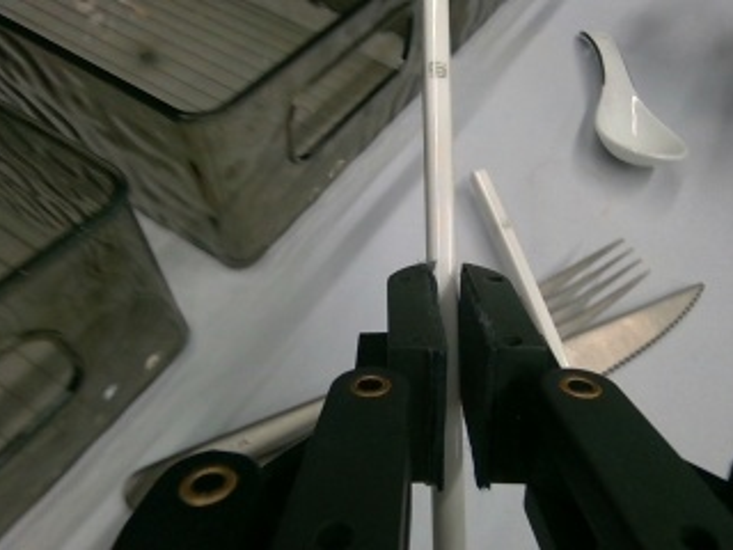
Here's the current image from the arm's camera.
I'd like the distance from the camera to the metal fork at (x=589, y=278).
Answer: I'd say 20.4 cm.
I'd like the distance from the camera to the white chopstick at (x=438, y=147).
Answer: I'd say 10.6 cm.
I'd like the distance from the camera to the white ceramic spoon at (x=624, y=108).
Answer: I'd say 25.1 cm.
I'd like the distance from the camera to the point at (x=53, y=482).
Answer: I'd say 15.5 cm.
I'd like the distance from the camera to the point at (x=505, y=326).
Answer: I'd say 7.9 cm.
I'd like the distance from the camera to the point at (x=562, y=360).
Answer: I'd say 18.0 cm.
